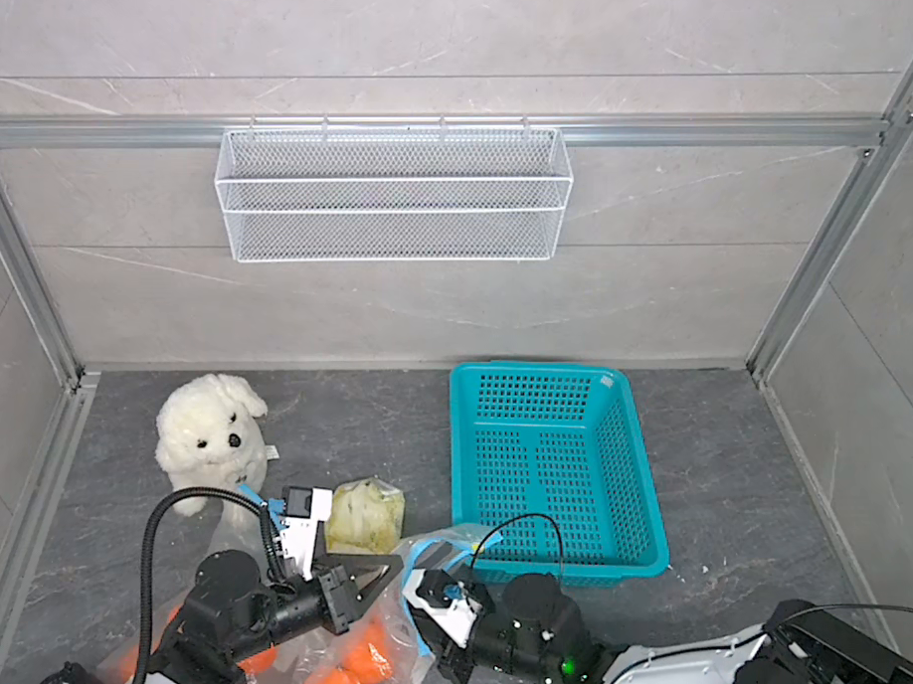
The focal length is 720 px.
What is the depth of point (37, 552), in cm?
102.5
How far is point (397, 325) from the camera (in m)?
1.210
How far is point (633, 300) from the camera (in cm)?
116.5
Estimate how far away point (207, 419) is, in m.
0.905
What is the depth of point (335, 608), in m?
0.683
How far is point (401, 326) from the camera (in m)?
1.211
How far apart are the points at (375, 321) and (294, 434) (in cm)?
23.6
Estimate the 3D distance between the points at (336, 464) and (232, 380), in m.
0.235
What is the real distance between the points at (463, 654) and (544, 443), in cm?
44.7
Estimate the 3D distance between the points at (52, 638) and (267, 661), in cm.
29.2
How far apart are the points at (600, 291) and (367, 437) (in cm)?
43.8
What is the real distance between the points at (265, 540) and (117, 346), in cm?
70.2
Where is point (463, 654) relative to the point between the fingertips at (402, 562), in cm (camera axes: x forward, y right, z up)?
0.6, 6.6, -9.9
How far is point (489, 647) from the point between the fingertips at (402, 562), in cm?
12.6
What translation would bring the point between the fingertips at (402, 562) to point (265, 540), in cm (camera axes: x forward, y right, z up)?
-9.0, -13.0, 3.7
